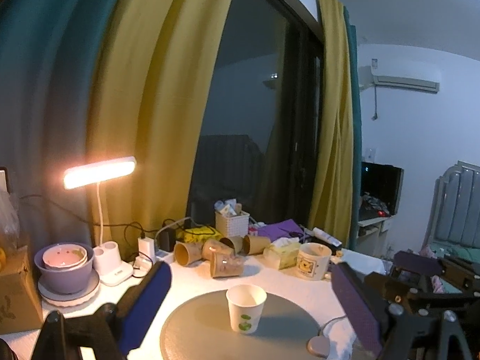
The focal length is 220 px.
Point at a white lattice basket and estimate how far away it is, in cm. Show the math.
Position in the image: (236, 225)
Endpoints: (215, 224), (248, 223)
Size in pixels = √((248 - 215)² + (224 - 223)²) = 33 px
Physical size ≈ 12.1 cm
Depth = focal length · physical size / size in pixels = 220 · 12.1 / 33 = 80.7 cm
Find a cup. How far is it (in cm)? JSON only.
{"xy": [246, 300], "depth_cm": 40.0}
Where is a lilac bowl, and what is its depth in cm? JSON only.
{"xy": [72, 280], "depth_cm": 32.3}
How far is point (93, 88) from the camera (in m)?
0.329
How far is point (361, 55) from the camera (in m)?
1.777
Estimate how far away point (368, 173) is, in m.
1.840
